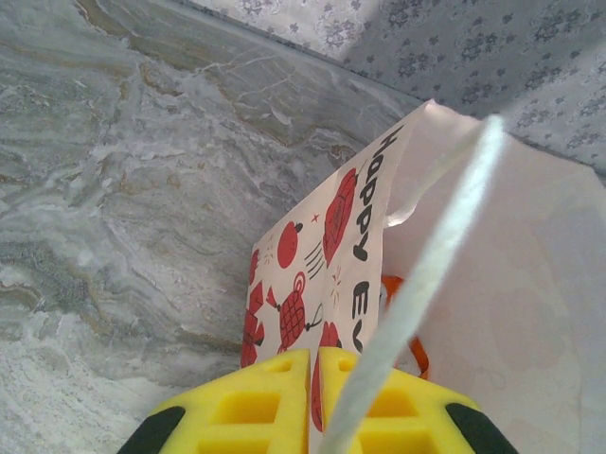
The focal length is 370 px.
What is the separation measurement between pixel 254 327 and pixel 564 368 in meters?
0.22

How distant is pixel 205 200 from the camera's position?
385mm

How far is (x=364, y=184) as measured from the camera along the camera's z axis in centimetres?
17.3

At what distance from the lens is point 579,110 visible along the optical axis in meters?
0.57

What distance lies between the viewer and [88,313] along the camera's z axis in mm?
315

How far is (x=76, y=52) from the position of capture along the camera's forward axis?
38.6cm

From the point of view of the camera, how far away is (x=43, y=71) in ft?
1.20

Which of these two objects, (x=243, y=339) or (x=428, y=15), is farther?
(x=428, y=15)

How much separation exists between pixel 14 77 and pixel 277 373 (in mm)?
431

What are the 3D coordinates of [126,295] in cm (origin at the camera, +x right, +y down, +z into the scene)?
(-16.2, 6.1, 33.0)

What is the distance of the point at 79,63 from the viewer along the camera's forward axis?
1.256ft

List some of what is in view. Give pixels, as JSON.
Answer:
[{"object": "orange packet", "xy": [414, 353]}, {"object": "white string handle", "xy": [431, 270]}, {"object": "printed paper bag", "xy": [327, 237]}]

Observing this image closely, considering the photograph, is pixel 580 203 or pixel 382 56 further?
pixel 382 56

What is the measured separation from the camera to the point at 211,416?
0.06 m

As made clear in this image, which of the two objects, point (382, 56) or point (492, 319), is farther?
point (382, 56)

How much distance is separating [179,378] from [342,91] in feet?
1.32

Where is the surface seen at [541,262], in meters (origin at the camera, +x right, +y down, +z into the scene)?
(0.152, 0.023, 0.239)

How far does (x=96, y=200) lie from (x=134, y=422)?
0.654 feet
